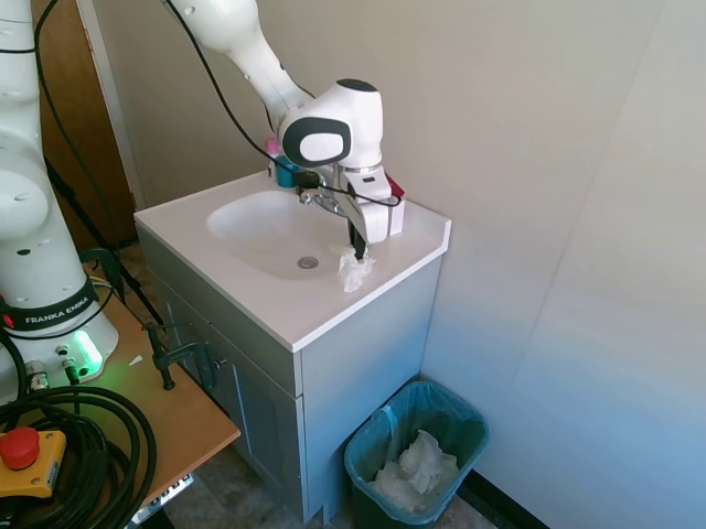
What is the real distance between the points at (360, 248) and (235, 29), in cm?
44.2
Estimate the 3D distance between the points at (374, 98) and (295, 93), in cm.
15.0
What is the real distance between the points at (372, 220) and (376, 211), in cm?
1.9
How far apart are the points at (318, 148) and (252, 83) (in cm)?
16.6
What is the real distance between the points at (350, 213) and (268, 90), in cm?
25.7
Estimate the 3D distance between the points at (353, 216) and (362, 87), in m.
0.231
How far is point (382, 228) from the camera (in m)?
0.757
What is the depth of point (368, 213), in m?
0.736
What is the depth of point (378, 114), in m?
0.701
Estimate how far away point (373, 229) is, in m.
0.752
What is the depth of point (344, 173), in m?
0.749
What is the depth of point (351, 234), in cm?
87.5
